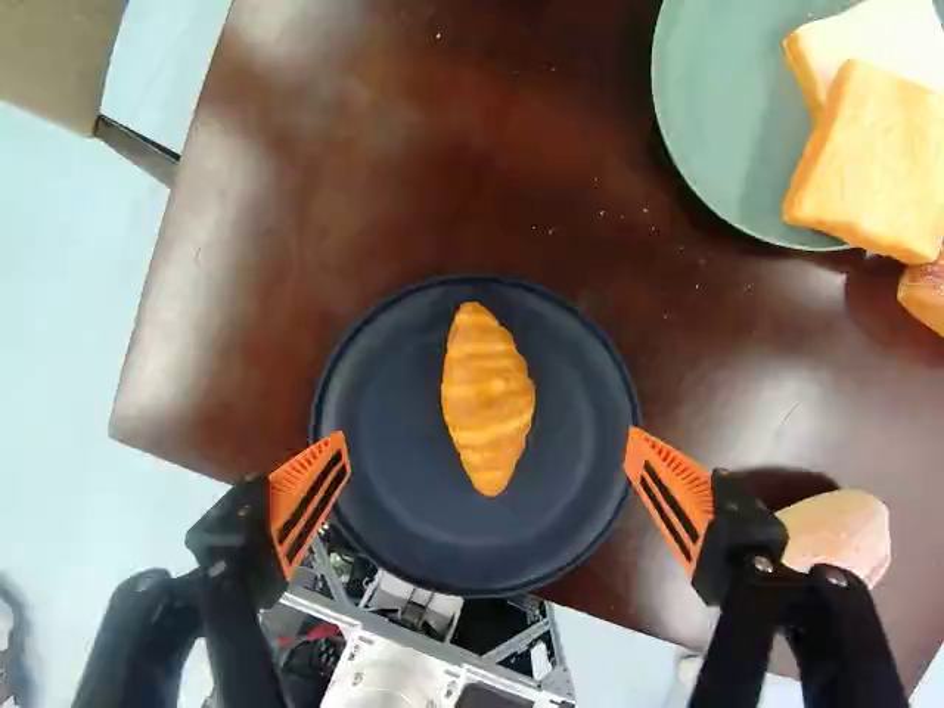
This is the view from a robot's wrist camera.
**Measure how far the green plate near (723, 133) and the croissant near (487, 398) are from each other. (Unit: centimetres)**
Straight line: 26.3 centimetres.

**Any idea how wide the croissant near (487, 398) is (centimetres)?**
I'd estimate 6.6 centimetres.

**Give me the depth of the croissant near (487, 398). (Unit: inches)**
9.2 inches, roughly.

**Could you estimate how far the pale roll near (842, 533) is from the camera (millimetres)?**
It's 239 millimetres away.

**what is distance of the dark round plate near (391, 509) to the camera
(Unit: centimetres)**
The camera is 29.1 centimetres from the dark round plate near (391, 509).

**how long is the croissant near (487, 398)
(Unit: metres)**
0.135 metres end to end.

